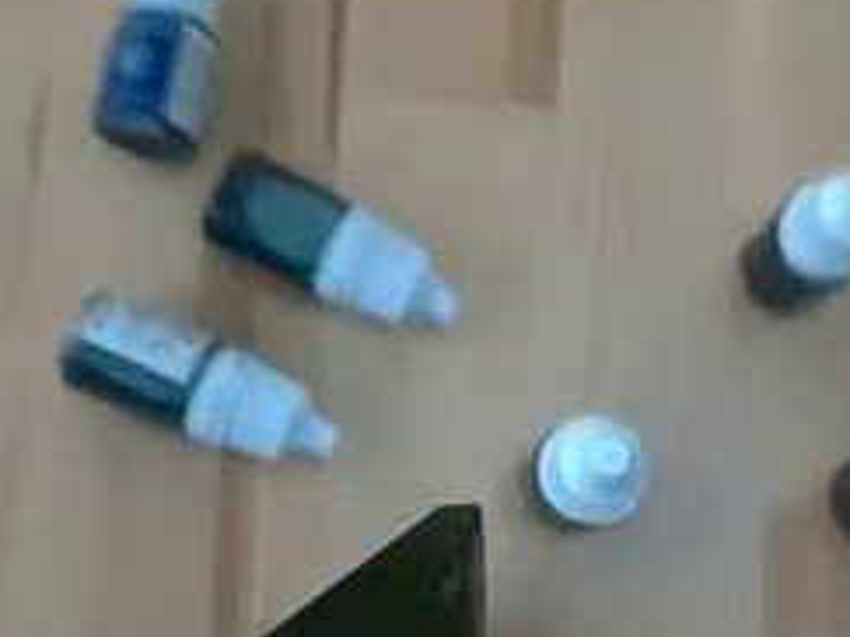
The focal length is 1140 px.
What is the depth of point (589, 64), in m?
0.235
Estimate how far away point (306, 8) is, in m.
0.227
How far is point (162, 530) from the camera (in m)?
0.205
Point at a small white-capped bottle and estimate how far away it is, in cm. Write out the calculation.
Pixel: (159, 369)
Endpoints: (71, 329), (333, 445)
Span in pixels = √((333 - 71)² + (445 - 329)²) = 287 px
True span ≈ 4.8 cm
Distance = focal length · true span / span in pixels = 1140 · 4.8 / 287 = 19.1 cm
